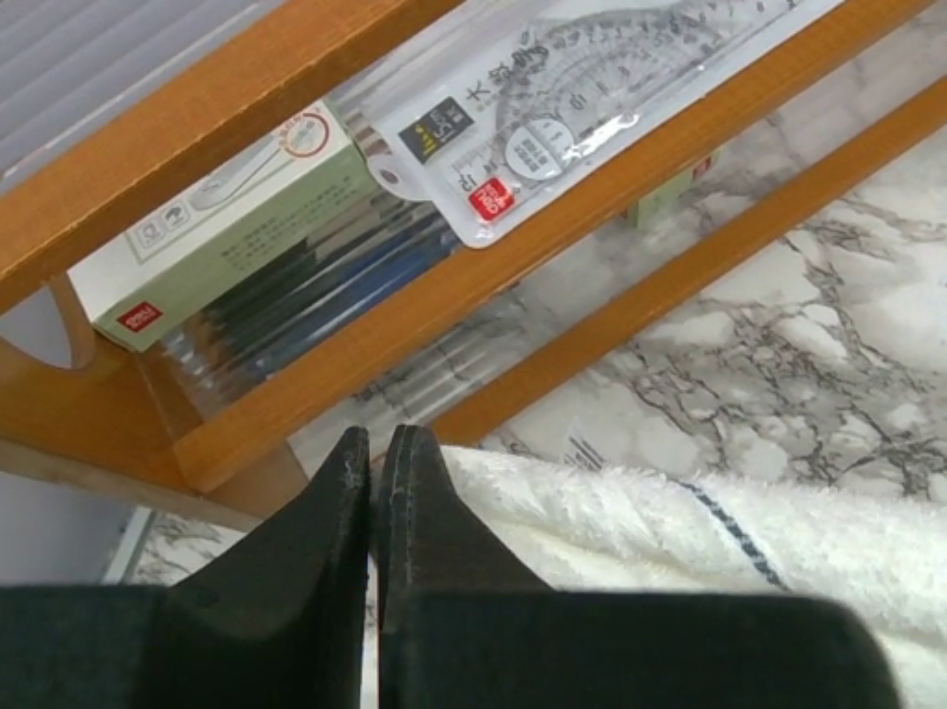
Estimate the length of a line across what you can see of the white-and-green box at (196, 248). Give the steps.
Real size ≈ 10.9 cm
Edges: (92, 320), (354, 141)
Apparent size = √((354 - 92)² + (320 - 141)²) = 317 px
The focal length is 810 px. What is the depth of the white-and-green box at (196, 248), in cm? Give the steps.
Depth = focal length × real size / apparent size = 810 × 10.9 / 317 = 27.9 cm
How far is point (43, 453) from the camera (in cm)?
20.2
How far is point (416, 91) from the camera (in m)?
0.311
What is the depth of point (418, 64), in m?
0.315
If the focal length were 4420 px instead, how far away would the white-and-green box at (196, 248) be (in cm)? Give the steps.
Depth = focal length × real size / apparent size = 4420 × 10.9 / 317 = 152.0 cm
